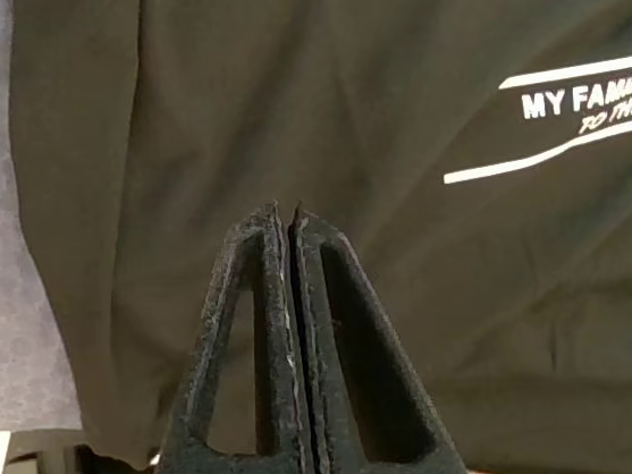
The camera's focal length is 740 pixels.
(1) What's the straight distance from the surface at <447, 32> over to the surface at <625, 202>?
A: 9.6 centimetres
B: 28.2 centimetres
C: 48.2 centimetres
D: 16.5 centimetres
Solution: A
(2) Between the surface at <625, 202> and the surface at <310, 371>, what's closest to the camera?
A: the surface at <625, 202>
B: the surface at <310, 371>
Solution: B
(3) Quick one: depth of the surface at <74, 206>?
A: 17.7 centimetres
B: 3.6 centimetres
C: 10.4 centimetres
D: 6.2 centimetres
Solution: A
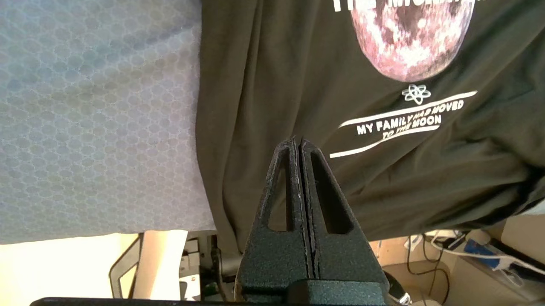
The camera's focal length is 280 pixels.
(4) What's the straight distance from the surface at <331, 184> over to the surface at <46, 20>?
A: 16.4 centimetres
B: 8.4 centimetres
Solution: A
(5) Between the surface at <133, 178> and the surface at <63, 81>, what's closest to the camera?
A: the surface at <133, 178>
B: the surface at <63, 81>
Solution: B
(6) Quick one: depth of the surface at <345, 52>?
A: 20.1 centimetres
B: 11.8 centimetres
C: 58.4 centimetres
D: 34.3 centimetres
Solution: A
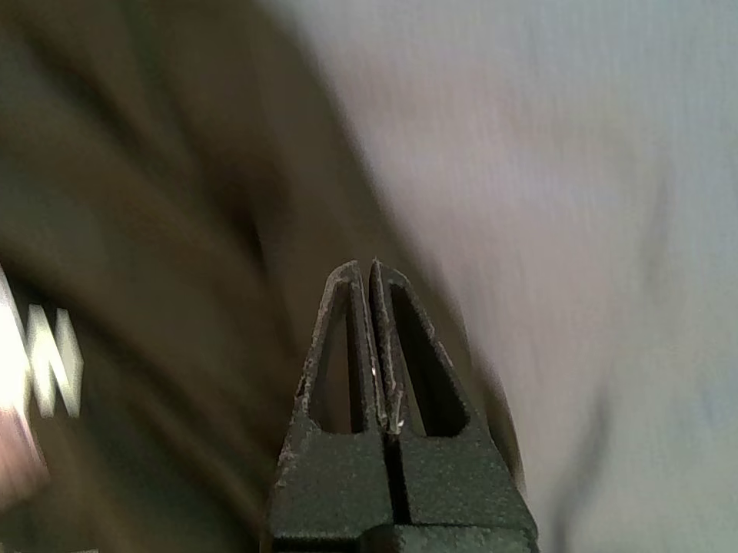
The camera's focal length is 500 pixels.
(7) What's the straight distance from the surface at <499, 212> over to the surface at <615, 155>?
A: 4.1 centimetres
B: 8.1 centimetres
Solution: A
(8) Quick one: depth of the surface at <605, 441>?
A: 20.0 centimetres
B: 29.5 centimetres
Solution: A
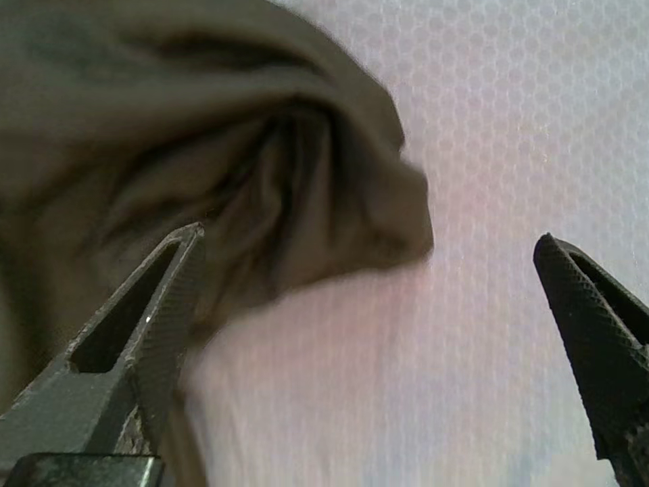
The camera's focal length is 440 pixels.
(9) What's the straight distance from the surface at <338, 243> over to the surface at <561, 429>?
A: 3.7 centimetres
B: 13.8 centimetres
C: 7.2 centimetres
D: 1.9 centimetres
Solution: B
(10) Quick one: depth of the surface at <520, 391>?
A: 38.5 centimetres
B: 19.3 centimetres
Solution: B
